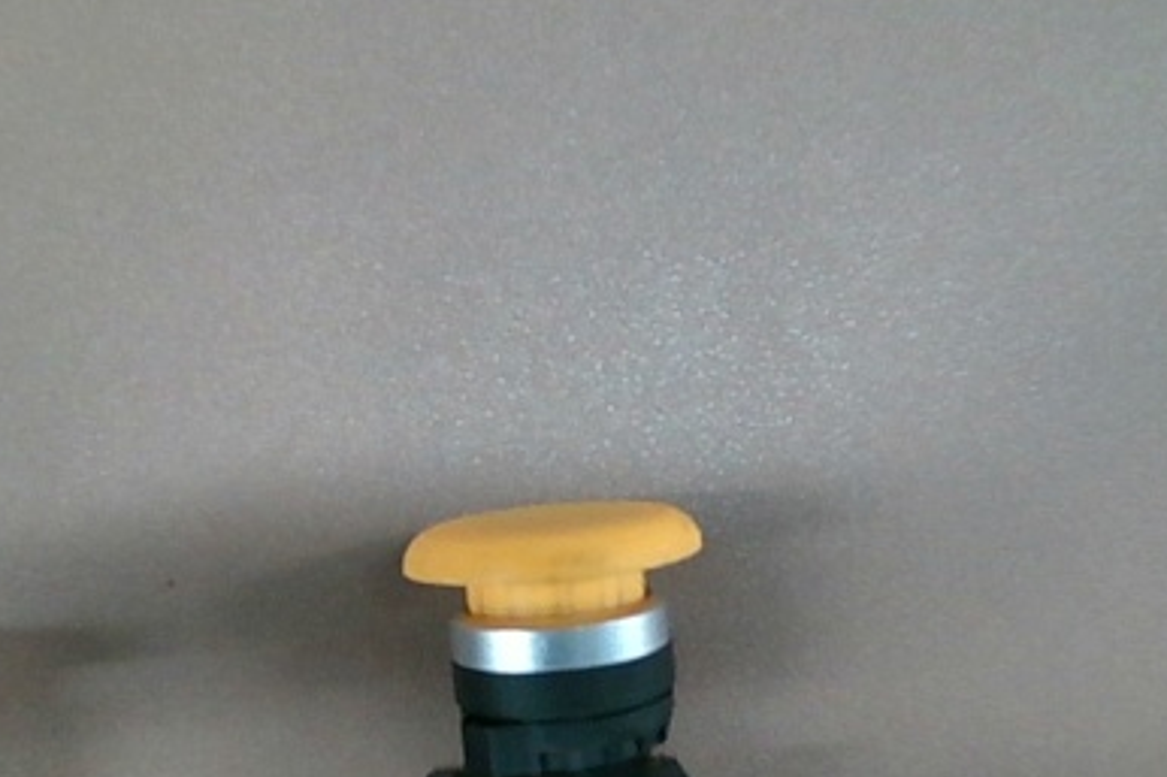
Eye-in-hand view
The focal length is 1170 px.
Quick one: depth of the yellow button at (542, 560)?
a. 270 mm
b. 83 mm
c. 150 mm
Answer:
c
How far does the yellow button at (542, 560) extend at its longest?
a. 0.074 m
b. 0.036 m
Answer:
b
